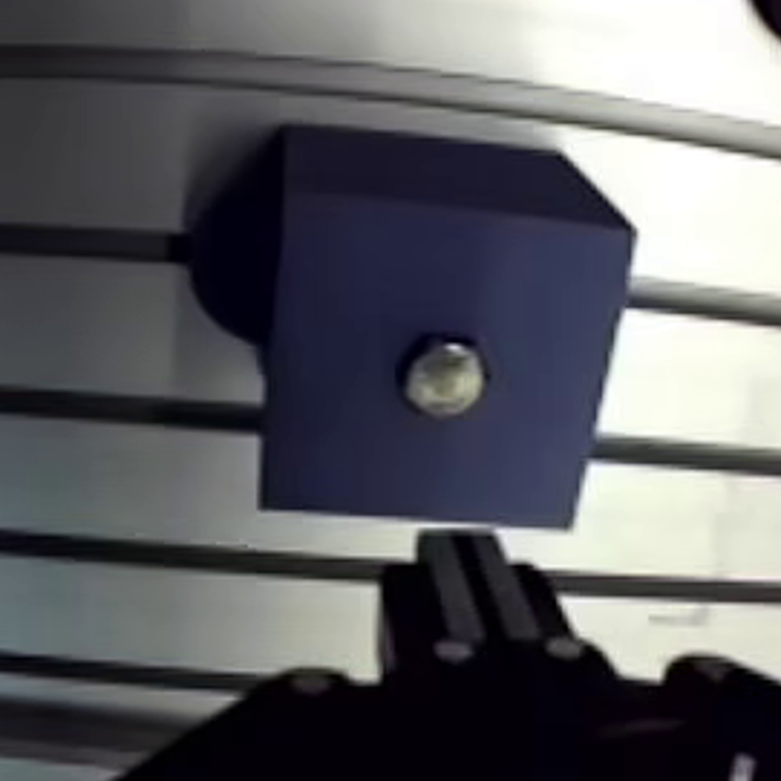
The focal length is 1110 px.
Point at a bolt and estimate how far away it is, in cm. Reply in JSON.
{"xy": [445, 376], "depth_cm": 23.2}
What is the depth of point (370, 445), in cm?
24.3
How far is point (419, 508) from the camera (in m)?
0.25
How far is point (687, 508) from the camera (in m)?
0.33
